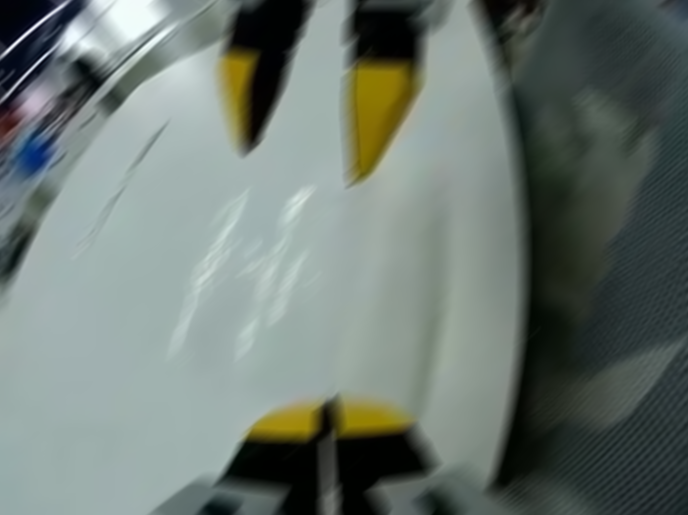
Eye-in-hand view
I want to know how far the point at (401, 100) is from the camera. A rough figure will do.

11 centimetres

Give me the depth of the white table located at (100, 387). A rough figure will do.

25 centimetres

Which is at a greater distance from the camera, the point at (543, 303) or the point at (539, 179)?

the point at (539, 179)

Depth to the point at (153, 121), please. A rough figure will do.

57 centimetres

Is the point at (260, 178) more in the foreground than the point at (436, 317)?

no

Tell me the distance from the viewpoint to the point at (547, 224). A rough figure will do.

19 centimetres

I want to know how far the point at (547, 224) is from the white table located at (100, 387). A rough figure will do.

45 centimetres

